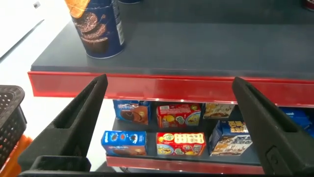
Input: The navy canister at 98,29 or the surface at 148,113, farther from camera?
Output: The surface at 148,113.
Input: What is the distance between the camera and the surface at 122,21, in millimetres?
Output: About 317 mm.
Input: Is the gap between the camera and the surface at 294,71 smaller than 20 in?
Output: Yes.
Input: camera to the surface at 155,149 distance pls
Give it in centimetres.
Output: About 52.4 cm.
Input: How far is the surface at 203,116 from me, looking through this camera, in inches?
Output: About 22.8 in.
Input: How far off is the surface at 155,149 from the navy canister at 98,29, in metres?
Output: About 0.422 m.
